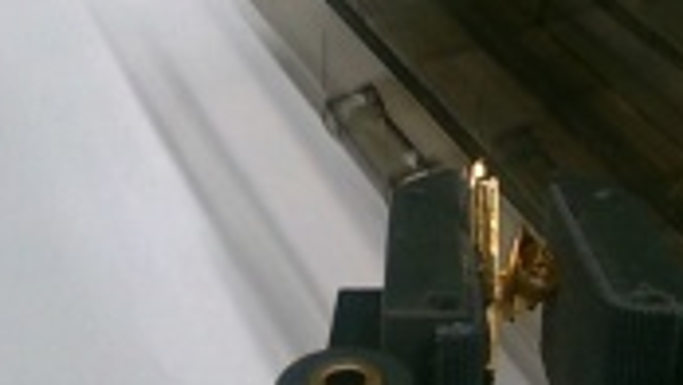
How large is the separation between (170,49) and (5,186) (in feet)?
0.236

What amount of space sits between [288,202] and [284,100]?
4.3 centimetres

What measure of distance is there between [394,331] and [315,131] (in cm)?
19.3

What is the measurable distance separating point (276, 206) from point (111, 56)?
0.275 ft

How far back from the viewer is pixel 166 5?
11.70 inches

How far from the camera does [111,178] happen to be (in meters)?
0.241

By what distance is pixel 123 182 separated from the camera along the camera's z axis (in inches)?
9.42

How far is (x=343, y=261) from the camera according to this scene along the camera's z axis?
222 millimetres

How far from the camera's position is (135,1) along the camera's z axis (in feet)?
0.980

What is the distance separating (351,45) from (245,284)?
0.222 ft

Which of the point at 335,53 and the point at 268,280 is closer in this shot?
the point at 335,53

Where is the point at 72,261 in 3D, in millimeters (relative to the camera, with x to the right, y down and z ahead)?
(-67, 17, 220)

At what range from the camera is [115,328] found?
20.7cm

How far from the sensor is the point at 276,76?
10.74 inches

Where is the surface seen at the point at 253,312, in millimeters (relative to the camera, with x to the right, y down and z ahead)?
(-21, 29, 211)

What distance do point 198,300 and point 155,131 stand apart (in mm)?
63

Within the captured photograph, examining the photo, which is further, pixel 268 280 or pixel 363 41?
pixel 268 280

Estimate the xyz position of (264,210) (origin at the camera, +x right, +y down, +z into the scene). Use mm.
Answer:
(-20, 5, 234)

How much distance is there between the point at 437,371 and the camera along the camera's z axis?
0.063 m

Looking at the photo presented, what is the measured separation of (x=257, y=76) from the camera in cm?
27.3
